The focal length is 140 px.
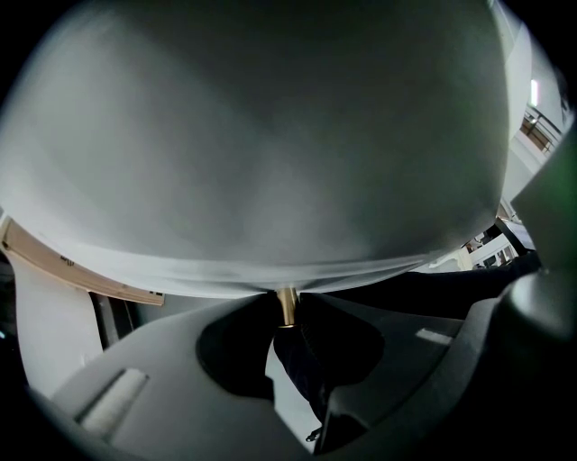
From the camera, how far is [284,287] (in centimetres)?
9.6

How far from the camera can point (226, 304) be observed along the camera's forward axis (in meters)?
0.070

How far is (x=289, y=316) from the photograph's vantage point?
0.299ft

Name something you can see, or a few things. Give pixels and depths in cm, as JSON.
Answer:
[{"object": "small brass knob", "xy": [287, 304], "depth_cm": 9.4}]
